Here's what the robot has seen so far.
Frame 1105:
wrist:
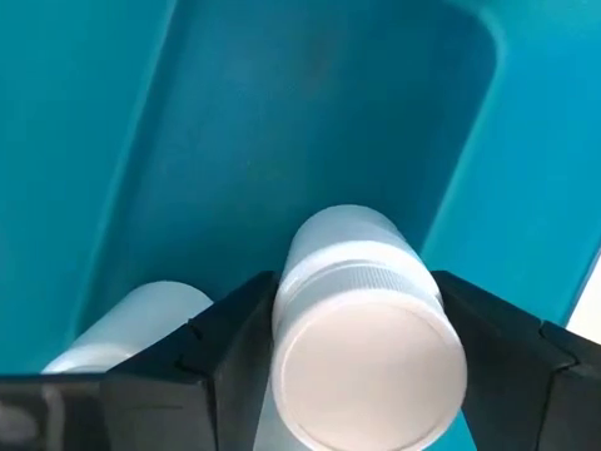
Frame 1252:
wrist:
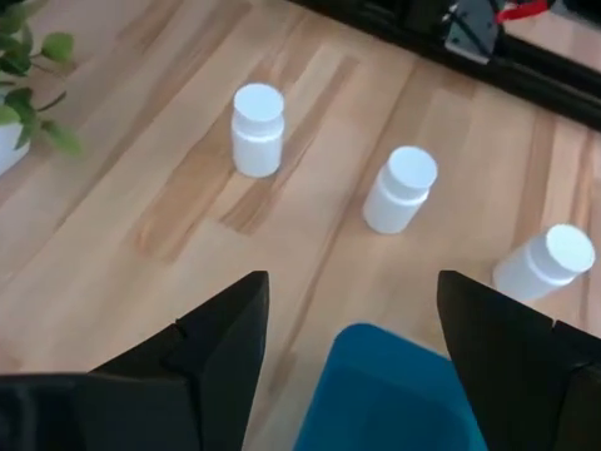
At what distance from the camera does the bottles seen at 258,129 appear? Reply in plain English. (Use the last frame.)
The distance between the lens and the bottles seen at 258,129 is 29.4 centimetres.

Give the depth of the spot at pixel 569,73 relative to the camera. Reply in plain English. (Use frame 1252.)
The camera is separated from the spot at pixel 569,73 by 43.0 centimetres.

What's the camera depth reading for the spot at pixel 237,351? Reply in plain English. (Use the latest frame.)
The spot at pixel 237,351 lies at roughly 7.7 centimetres from the camera.

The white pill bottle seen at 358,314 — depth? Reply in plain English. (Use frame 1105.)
The z-distance from the camera to the white pill bottle seen at 358,314 is 7.1 centimetres.

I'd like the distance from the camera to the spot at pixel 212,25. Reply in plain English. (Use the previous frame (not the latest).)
The spot at pixel 212,25 is at a depth of 13.2 centimetres.

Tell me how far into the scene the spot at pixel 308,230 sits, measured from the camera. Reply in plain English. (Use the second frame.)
Seen from the camera, the spot at pixel 308,230 lies at a depth of 32.9 centimetres.

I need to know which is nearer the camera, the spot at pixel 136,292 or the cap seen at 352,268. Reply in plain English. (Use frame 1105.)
In the comparison between the spot at pixel 136,292 and the cap seen at 352,268, the closer to the camera is the cap seen at 352,268.

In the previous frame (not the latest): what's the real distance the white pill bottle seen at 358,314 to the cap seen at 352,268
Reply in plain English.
Taking depth into account, the white pill bottle seen at 358,314 and the cap seen at 352,268 are 1.2 centimetres apart.

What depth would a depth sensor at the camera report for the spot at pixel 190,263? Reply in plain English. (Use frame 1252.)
The z-distance from the camera to the spot at pixel 190,263 is 30.6 centimetres.

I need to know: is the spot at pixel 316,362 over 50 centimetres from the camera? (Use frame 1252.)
no

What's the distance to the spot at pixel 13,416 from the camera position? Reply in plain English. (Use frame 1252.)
The distance from the camera to the spot at pixel 13,416 is 3.4 centimetres.

